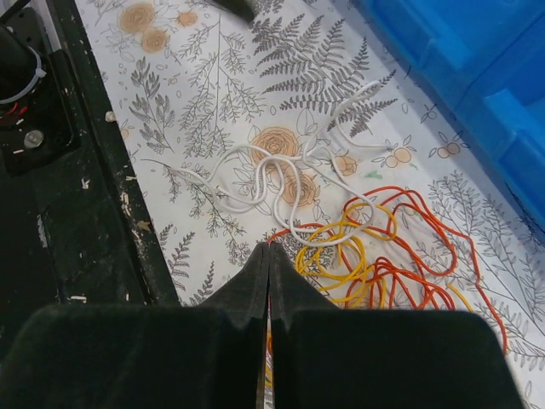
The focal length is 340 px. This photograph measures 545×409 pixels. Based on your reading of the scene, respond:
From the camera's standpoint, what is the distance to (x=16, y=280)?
0.881ft

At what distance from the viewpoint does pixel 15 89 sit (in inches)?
12.16

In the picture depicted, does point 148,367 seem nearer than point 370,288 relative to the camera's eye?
Yes

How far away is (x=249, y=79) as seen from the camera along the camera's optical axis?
0.963 ft

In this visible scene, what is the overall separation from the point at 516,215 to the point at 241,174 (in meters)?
0.198

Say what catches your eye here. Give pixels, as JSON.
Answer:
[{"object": "yellow cable", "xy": [339, 258]}, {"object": "red cable", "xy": [395, 222]}, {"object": "white cable", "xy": [271, 158]}]

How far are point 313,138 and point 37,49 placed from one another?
0.304 meters

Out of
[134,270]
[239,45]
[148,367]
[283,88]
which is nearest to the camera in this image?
[148,367]

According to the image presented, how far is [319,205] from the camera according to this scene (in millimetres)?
249

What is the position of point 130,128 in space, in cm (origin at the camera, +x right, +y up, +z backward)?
(-12.7, 7.1, -29.8)

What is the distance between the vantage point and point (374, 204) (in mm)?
241

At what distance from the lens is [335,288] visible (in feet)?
0.751

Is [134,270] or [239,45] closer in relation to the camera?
[134,270]

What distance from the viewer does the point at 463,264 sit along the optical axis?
0.725ft

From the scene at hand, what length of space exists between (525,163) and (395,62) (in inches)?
5.30

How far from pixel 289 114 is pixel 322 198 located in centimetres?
7.8

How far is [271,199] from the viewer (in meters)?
0.256

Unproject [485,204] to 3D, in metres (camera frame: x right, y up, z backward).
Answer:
(0.148, 0.002, -0.230)
